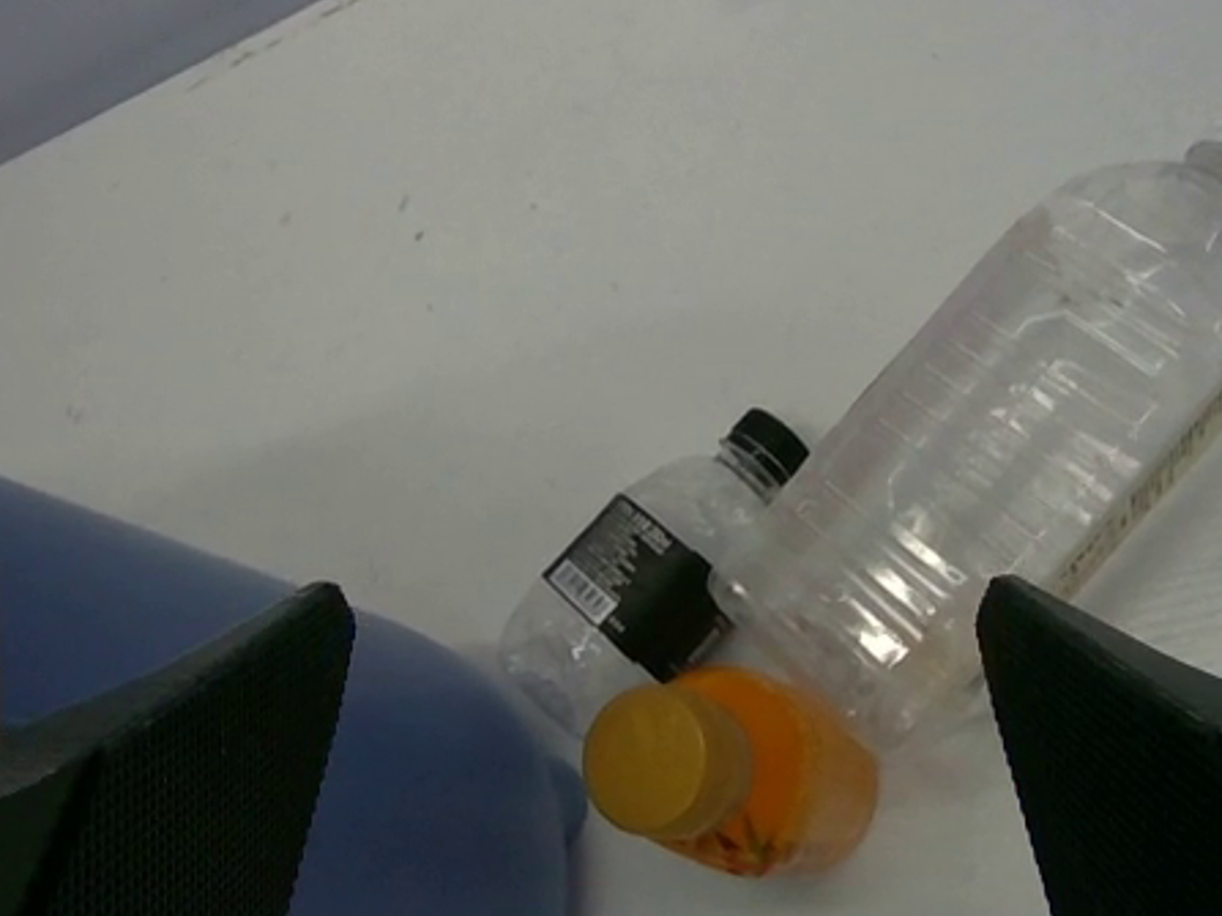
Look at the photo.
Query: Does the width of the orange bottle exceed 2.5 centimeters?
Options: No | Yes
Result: Yes
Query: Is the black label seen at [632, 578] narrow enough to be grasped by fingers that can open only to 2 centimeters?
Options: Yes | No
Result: No
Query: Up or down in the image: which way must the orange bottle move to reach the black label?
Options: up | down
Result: up
